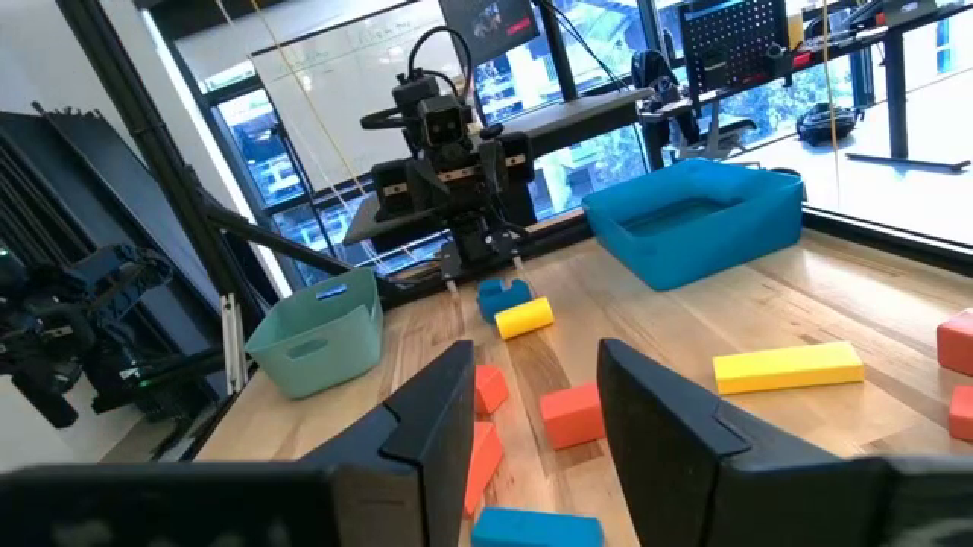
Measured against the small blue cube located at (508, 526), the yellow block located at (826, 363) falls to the right in the image.
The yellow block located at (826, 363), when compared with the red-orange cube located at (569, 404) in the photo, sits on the right.
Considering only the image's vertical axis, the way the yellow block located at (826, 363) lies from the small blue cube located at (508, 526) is up.
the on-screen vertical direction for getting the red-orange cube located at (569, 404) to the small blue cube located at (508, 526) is down
